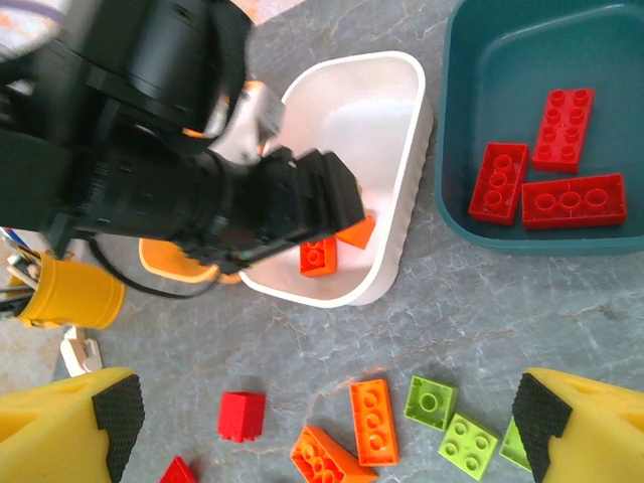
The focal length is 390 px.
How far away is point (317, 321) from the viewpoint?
396mm

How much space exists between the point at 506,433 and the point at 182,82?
11.74 inches

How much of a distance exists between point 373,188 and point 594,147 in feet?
0.62

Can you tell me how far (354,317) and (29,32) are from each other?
715 mm

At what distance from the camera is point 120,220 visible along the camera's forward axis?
18.2 cm

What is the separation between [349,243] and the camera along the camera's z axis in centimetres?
38.8

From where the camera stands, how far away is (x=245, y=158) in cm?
27.9

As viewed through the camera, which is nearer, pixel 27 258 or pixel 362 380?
pixel 362 380

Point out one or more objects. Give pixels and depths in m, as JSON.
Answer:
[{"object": "shallow white plastic tub", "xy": [352, 121], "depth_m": 0.445}]

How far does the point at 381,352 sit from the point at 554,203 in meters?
0.19

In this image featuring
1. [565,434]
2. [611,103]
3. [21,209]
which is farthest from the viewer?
[611,103]

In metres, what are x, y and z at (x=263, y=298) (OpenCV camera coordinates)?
(-0.071, 0.067, 0.441)

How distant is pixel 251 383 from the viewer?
1.362 feet

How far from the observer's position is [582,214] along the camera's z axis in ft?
0.93

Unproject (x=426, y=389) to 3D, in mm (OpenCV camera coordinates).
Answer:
(79, 119, 308)

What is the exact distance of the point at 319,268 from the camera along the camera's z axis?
379 mm

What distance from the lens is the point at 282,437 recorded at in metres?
0.38

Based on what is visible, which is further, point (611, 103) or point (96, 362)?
point (96, 362)
